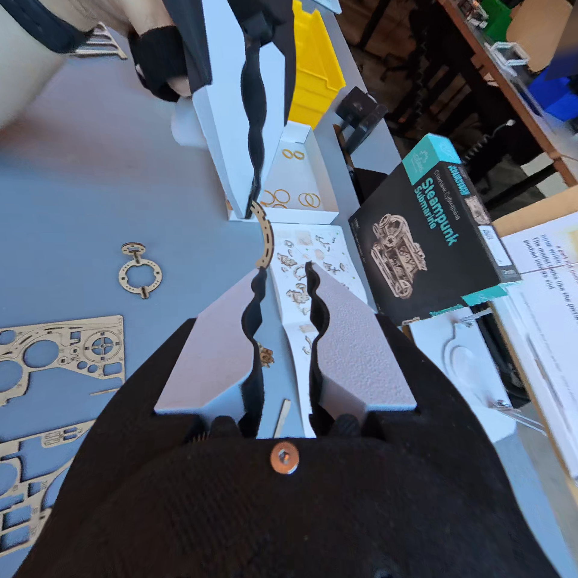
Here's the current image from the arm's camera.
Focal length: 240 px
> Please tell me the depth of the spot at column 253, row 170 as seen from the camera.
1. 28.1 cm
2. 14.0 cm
2
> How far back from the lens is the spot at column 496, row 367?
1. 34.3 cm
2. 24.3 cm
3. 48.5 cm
3
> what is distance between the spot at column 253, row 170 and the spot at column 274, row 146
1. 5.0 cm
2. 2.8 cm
2
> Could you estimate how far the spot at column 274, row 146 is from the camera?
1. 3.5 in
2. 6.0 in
2
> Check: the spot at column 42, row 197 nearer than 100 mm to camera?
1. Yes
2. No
2
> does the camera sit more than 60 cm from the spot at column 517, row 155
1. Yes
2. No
1
